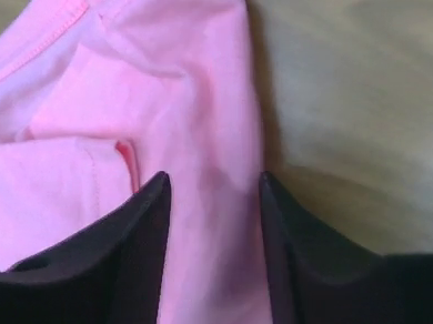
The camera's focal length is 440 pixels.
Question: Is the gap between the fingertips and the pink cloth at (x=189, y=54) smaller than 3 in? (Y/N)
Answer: Y

